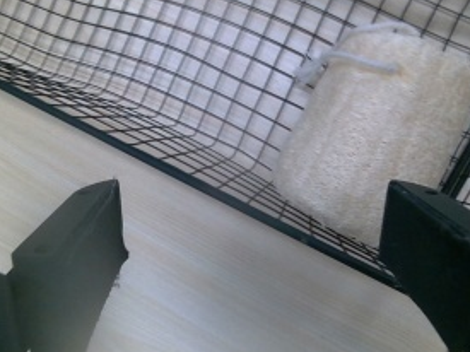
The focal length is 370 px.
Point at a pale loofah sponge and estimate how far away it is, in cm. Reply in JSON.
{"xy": [378, 130], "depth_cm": 13.5}
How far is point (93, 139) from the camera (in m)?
0.240
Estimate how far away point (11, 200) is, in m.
0.259
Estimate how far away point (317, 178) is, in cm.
13.9
